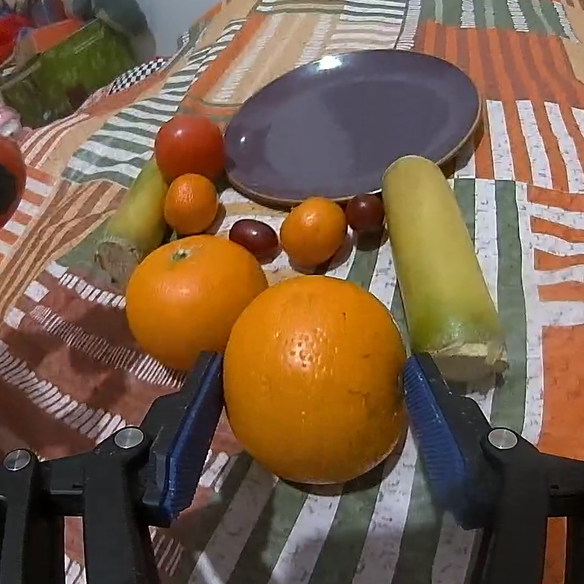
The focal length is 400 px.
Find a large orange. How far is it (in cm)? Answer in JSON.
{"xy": [315, 357], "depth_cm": 10.1}
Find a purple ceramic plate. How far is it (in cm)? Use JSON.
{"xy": [325, 129], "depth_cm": 28.2}
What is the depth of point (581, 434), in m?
0.109
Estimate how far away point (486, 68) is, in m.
0.317
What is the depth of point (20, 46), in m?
1.012
